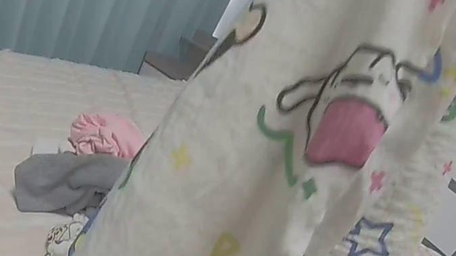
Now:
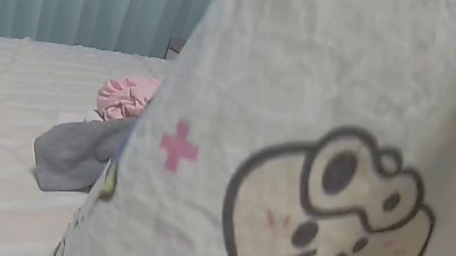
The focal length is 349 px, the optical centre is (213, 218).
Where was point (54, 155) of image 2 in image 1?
[32, 182]
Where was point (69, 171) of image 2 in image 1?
[44, 195]
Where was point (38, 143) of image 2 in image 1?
[18, 170]
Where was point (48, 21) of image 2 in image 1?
[30, 26]
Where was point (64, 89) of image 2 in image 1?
[41, 108]
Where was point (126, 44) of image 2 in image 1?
[103, 56]
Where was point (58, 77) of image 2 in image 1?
[36, 94]
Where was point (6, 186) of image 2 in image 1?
out of view
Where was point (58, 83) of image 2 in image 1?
[36, 102]
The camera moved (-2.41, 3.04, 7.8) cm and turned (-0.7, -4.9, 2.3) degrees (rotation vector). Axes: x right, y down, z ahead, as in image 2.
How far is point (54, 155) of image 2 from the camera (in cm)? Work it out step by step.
Match in image 1: (32, 182)
Lens distortion: too large to triangulate
Estimated depth ≈ 41.5 cm
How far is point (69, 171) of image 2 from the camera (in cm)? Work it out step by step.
Match in image 1: (44, 195)
Lens distortion: too large to triangulate
Estimated depth ≈ 43.0 cm
